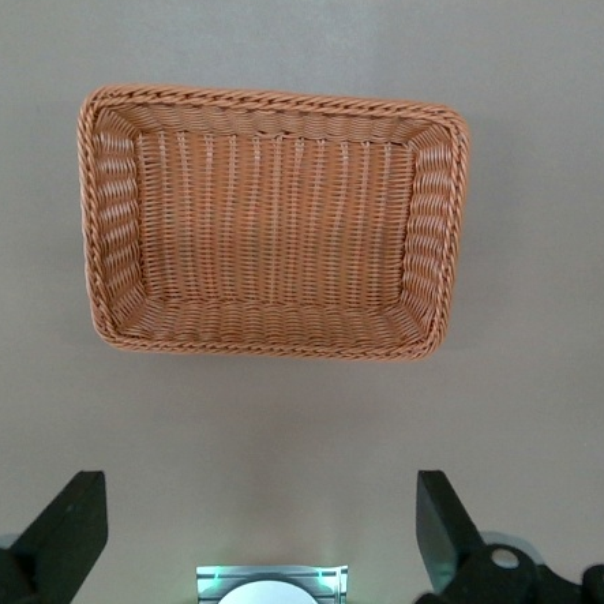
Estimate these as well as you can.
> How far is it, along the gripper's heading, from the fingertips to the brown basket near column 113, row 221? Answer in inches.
13.4 inches
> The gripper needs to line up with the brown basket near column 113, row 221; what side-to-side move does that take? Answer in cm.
Left by 16.1 centimeters
